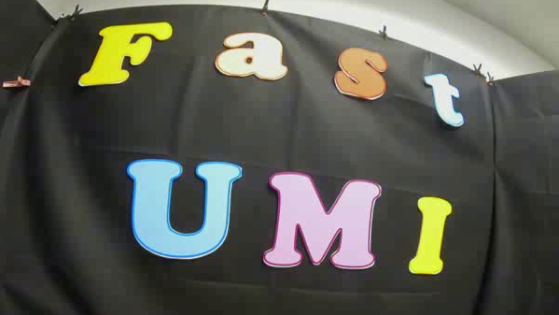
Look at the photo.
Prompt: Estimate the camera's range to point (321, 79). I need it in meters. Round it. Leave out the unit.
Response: 1.02

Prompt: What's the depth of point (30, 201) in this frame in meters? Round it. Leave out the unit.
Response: 0.73

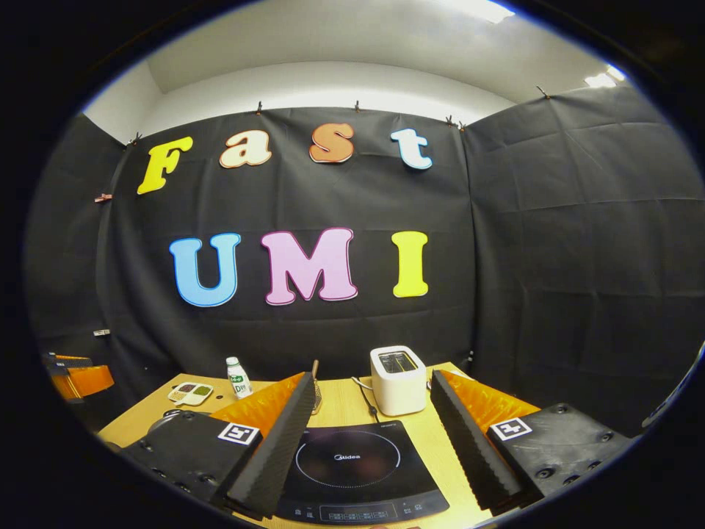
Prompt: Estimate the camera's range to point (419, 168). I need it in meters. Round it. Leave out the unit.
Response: 1.11

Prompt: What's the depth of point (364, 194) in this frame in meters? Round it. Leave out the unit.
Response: 1.01

